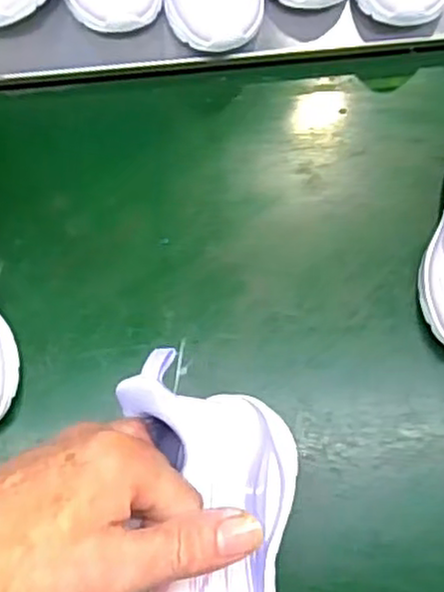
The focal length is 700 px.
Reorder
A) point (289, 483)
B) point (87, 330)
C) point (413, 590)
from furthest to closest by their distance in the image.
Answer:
point (87, 330) → point (413, 590) → point (289, 483)

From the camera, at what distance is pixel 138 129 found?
0.629 metres

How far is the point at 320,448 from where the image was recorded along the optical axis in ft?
1.846

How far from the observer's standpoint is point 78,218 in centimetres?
61.3

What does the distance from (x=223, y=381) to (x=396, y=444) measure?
0.151 metres

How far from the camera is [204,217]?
621 millimetres

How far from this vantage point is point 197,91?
2.099ft

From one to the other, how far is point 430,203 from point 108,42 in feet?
1.091

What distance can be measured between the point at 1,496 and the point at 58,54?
494mm

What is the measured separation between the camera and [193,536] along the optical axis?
266mm

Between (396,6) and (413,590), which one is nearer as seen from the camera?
(413,590)

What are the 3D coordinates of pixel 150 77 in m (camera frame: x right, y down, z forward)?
(-0.065, -0.198, 0.642)

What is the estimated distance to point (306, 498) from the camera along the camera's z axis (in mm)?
546

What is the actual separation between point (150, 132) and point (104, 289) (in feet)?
0.487

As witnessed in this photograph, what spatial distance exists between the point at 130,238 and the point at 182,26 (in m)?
0.190

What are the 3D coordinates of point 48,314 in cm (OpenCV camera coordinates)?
(-14.7, 1.6, 59.4)

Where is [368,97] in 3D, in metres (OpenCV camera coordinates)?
(0.138, -0.186, 0.664)

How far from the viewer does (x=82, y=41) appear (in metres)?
0.655

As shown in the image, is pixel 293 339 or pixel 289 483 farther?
pixel 293 339

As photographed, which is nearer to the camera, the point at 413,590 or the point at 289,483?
the point at 289,483

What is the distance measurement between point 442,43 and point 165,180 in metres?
0.297

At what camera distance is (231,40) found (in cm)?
60.5

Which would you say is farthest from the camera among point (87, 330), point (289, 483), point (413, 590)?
point (87, 330)
